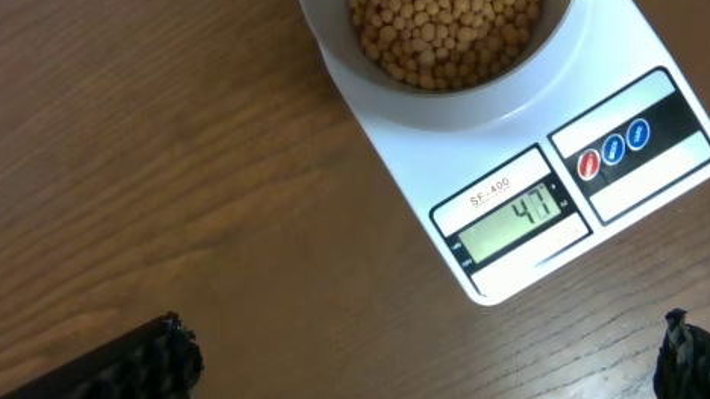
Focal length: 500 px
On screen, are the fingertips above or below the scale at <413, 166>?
Below.
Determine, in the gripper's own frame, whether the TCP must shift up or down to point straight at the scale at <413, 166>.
down
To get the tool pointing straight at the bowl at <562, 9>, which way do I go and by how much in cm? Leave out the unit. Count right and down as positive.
[5, -5]
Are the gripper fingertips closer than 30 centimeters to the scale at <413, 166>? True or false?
True.
